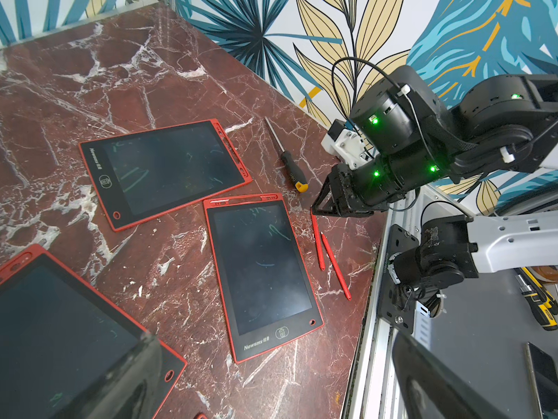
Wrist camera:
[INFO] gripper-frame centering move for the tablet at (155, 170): 19 centimeters to the left; 3 centimeters down
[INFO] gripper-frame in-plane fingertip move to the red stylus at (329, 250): 10 centimeters to the right; 17 centimeters down
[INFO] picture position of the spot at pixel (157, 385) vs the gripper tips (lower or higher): lower
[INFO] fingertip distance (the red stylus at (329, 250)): 35 centimeters
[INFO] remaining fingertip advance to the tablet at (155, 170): 29 centimeters
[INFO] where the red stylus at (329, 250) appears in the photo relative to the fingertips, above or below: above
